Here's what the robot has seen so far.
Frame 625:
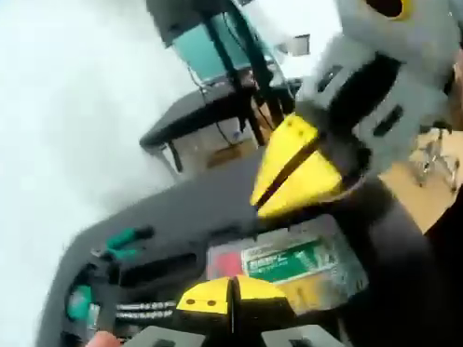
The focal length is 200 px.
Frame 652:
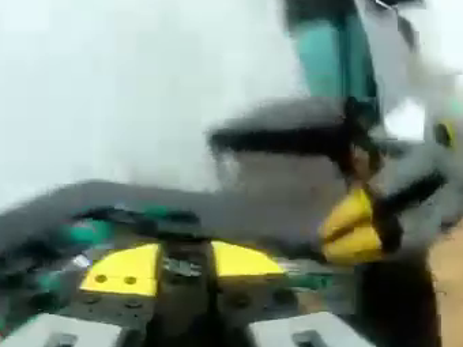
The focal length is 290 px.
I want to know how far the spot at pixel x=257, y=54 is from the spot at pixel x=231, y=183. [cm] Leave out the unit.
78.7

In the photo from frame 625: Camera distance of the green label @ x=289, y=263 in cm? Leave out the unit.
13.1

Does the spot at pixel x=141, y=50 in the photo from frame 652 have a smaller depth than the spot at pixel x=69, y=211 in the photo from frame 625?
No.

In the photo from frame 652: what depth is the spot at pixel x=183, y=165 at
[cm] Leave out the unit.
107.7

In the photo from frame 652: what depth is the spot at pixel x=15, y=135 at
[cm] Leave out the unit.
47.1

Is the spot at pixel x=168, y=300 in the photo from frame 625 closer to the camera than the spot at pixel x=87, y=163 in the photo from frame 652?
Yes.

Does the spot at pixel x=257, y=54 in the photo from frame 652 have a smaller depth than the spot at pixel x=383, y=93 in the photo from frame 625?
No.

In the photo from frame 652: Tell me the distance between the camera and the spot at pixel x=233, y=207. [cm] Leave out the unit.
48.7

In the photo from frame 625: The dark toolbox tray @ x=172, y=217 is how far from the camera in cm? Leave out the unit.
28.7

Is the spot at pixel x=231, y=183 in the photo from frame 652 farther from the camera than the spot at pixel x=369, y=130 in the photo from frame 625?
Yes.

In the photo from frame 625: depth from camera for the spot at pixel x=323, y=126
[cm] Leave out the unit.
9.6

